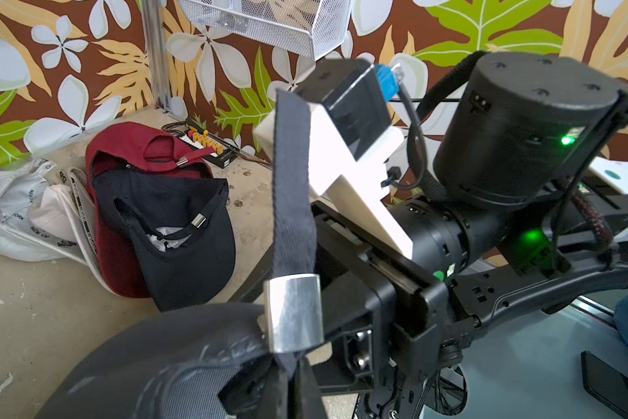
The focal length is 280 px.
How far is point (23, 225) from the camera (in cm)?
42.3
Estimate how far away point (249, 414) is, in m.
0.127
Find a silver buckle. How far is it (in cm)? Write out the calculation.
Position in the image: (293, 312)
Opposite edges: (289, 275), (294, 352)
Apparent size = sqrt((294 - 289)^2 + (352 - 275)^2) = 77 px
Physical size ≈ 2.3 cm
Depth = focal length * physical size / apparent size = 280 * 2.3 / 77 = 8.4 cm
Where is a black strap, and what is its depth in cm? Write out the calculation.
Position in the image: (291, 186)
Opposite edges: (292, 274), (297, 95)
Apparent size = sqrt((297 - 292)^2 + (274 - 95)^2) = 179 px
Physical size ≈ 5.4 cm
Depth = focal length * physical size / apparent size = 280 * 5.4 / 179 = 8.4 cm
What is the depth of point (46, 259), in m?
0.400
